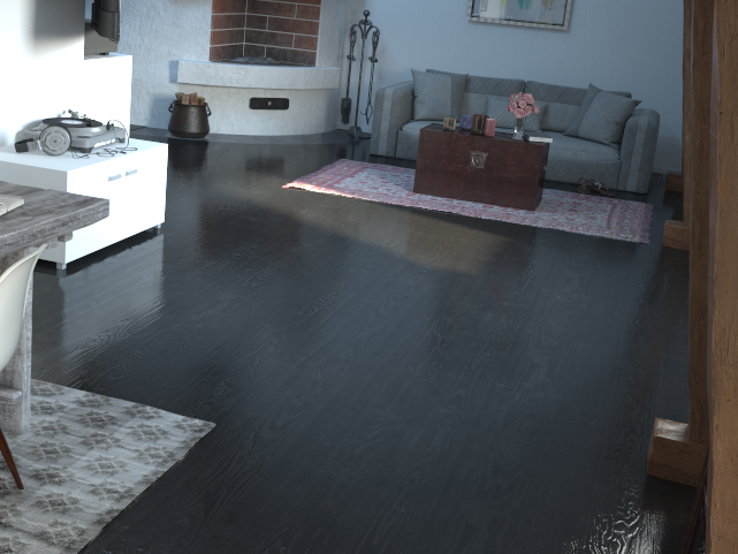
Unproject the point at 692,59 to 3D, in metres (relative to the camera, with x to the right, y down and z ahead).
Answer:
(1.00, -0.67, 3.19)

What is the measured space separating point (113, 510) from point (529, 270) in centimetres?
353

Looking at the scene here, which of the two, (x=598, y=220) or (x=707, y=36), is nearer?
(x=707, y=36)

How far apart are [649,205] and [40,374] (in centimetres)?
565

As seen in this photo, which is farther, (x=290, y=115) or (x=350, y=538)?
(x=290, y=115)

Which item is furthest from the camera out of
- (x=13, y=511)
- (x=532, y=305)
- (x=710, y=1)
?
(x=532, y=305)

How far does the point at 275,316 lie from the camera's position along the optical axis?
4719 mm

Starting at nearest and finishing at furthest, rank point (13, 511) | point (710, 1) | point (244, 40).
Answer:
point (13, 511) < point (710, 1) < point (244, 40)

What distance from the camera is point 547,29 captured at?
976cm

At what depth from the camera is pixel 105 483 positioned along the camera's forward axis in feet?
10.1

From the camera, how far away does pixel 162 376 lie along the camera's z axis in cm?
391

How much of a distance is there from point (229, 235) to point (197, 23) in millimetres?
3944

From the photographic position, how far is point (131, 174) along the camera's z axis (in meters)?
5.49

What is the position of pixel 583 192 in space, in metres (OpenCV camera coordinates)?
(1.74, -0.69, 8.40)

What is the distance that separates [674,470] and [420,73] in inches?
249

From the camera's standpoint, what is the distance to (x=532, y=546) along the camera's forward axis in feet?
9.91

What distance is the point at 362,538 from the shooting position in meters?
2.96

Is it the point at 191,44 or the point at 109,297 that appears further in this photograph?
the point at 191,44

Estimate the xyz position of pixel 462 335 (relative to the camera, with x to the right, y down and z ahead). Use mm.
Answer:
(427, 269, 4731)

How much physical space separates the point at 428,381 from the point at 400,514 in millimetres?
1091

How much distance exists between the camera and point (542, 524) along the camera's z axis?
315cm

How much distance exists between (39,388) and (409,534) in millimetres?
1507

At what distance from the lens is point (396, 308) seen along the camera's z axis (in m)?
5.02
